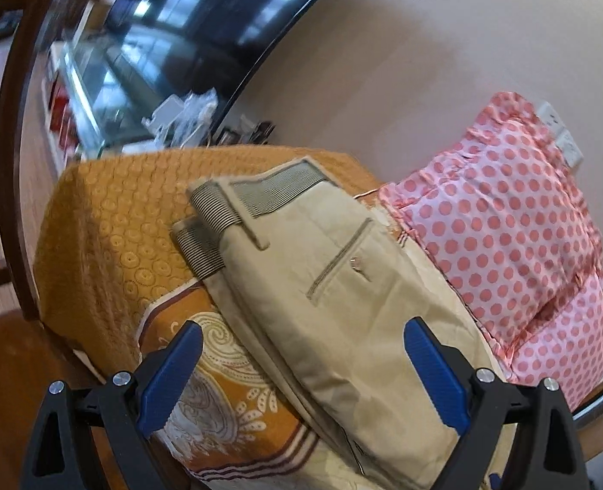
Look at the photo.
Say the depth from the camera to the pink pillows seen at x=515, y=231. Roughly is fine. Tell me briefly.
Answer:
Roughly 41 centimetres.
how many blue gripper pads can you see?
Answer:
two blue pads
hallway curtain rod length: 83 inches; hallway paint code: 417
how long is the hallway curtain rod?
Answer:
the hallway curtain rod is 83 inches long.
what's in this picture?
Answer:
a robot gripper is reaching toward a folded pair of beige trousers lying on a patterned cloth, with polka dot pillows beside them.
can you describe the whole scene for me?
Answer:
a black gripper with blue pads is held over folded khaki trousers on an orange and cream patterned cloth. pink pillows with polka dots lean near the wall on the right. in the back there's a dark screen above a glass surface with some clutter on it.
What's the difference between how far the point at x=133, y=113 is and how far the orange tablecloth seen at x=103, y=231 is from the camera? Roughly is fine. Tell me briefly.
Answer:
Around 45 centimetres deeper.
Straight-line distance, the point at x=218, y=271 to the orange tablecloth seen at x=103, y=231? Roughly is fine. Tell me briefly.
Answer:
Close to 7 centimetres.
